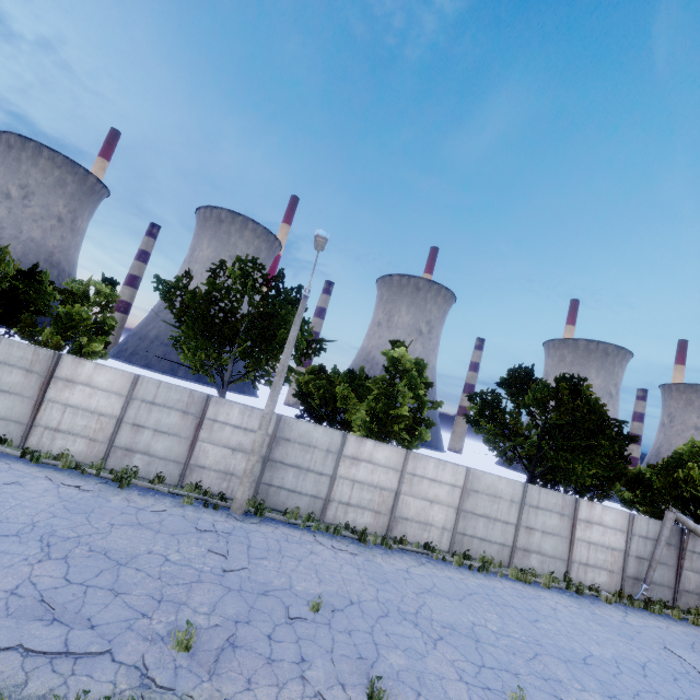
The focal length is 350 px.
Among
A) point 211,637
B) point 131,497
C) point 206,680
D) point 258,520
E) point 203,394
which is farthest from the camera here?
point 203,394

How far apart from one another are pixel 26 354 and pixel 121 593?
35.5 feet

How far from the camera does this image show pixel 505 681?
7812mm

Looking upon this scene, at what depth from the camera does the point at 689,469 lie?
68.5ft

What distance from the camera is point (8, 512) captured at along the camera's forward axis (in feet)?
28.7

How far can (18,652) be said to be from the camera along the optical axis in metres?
5.25

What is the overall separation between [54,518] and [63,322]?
12828mm

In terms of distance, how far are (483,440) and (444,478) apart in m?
6.75

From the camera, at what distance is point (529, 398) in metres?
18.6

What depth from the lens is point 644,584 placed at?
16.0 meters

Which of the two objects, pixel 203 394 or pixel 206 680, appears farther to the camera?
pixel 203 394

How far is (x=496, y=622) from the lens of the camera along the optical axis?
1033 centimetres

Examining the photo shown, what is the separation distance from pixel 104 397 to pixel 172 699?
11.4 m

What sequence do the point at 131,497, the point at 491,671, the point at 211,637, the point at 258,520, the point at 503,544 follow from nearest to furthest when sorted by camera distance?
the point at 211,637
the point at 491,671
the point at 131,497
the point at 258,520
the point at 503,544

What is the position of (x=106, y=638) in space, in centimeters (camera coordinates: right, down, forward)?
(-413, 489, 594)

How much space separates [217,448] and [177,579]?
6.28 m

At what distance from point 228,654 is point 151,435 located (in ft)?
31.2

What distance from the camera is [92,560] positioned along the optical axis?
7840 millimetres

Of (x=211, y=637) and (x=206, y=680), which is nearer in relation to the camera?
(x=206, y=680)

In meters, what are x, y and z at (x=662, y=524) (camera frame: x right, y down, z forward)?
(15.07, 8.42, 16.89)

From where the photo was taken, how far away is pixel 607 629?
39.8 feet

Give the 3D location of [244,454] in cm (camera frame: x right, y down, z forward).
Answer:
(-428, 424, 1420)
